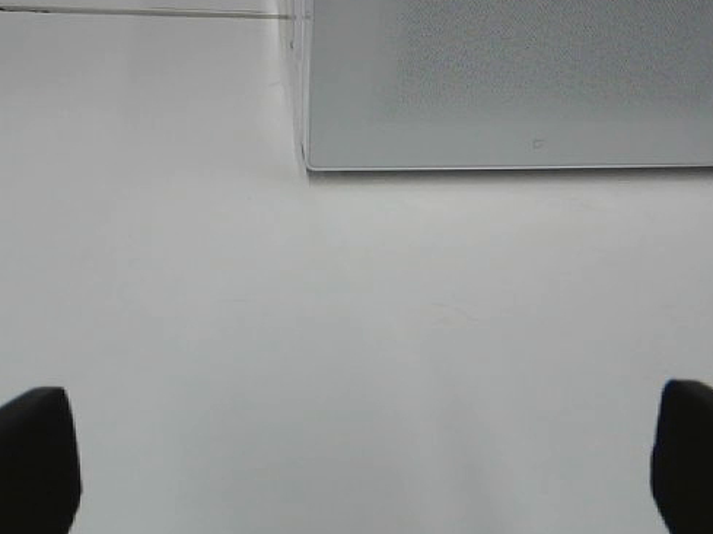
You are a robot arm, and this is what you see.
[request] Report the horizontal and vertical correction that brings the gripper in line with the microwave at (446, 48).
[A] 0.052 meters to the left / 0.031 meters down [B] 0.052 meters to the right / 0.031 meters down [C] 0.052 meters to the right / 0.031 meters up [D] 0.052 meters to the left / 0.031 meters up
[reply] C
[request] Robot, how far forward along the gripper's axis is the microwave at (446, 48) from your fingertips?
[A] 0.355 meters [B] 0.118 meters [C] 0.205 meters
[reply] A
